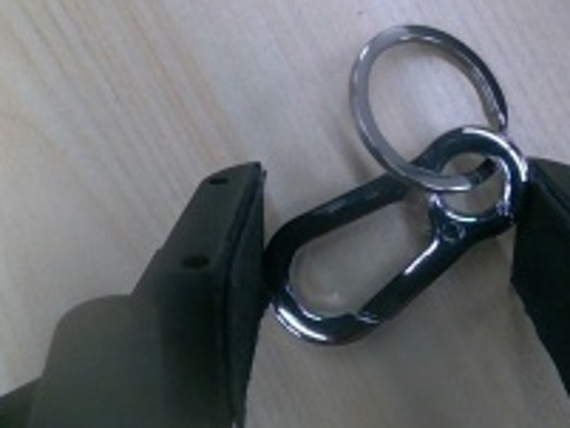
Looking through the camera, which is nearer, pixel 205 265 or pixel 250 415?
pixel 205 265

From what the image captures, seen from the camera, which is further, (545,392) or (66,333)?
(545,392)

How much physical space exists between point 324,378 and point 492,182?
0.152 ft

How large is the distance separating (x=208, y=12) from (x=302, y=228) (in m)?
0.045

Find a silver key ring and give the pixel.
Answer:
(429, 100)

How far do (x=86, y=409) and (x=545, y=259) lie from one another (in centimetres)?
5.9

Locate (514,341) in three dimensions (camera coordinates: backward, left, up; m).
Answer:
(-0.108, -0.041, -0.023)

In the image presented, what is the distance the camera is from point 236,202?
8.3cm

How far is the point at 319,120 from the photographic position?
0.363 ft

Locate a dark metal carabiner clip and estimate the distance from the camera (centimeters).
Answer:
[367,265], 11.1 centimeters

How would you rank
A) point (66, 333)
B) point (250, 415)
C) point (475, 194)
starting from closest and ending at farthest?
point (66, 333), point (475, 194), point (250, 415)

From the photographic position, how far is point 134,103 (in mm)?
114

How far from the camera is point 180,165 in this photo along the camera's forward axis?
0.373ft

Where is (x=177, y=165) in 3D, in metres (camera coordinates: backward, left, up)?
(-0.114, 0.019, 0.009)

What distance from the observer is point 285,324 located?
10.7 centimetres

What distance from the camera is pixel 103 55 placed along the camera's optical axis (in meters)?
0.115

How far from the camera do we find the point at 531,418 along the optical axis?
10.8cm

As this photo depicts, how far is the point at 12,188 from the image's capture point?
4.60 inches
